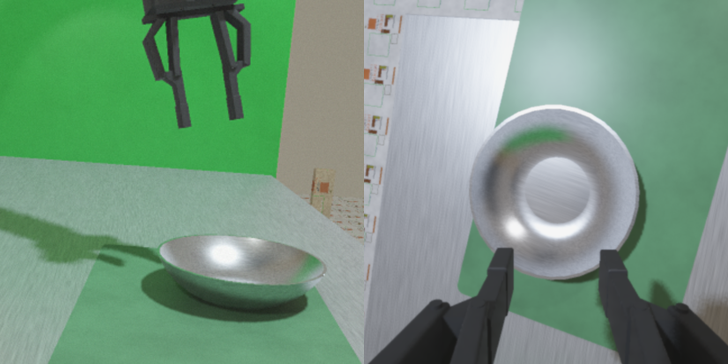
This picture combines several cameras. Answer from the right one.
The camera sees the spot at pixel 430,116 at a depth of 375 millimetres.
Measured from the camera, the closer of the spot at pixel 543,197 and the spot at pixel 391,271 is the spot at pixel 543,197.
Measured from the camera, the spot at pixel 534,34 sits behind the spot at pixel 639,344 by 249 millimetres.
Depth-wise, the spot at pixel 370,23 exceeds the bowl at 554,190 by 875 millimetres.
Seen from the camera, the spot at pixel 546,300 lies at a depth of 345 millimetres.
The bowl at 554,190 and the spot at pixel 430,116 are 181 millimetres apart.
